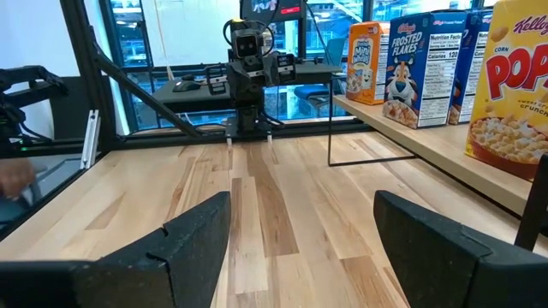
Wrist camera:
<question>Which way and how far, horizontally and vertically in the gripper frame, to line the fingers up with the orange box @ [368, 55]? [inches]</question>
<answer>You'd move 5.1 in right and 1.9 in up.</answer>
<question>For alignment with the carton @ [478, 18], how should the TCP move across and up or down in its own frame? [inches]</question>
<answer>The gripper should go 7.7 in right and 3.5 in up.</answer>
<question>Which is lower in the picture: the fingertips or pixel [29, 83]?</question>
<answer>The fingertips are lower in the picture.</answer>
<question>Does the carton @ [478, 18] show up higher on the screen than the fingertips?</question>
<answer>Yes.</answer>
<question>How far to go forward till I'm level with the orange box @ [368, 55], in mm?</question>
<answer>About 365 mm, forward only.</answer>
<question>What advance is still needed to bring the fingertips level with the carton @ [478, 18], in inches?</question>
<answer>The carton @ [478, 18] is 8.7 in ahead.</answer>
